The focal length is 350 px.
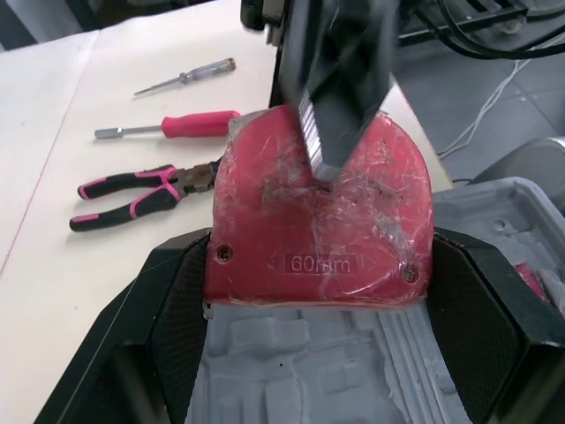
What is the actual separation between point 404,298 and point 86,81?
527mm

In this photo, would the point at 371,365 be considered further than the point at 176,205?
No

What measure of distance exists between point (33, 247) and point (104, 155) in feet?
0.372

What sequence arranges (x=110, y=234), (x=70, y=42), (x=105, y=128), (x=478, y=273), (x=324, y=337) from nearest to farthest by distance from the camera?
(x=478, y=273), (x=324, y=337), (x=110, y=234), (x=105, y=128), (x=70, y=42)

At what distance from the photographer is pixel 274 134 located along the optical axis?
9.3 cm

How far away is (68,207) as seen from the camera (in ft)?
1.085

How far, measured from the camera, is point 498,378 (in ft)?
0.206

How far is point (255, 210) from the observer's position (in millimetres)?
88

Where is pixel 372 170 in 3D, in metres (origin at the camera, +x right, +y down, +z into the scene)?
(0.023, -0.010, 0.089)

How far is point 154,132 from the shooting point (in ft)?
1.220

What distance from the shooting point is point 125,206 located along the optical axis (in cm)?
29.6

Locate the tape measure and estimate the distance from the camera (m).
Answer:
[291, 221], 0.087 m

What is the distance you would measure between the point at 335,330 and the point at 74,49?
0.587m

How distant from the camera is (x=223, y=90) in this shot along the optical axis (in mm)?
397

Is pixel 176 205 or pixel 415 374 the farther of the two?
pixel 176 205

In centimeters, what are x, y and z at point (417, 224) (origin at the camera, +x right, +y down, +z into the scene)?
(3.3, 0.3, 8.6)

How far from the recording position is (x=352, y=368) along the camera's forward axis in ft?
0.652

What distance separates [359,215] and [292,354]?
150 millimetres
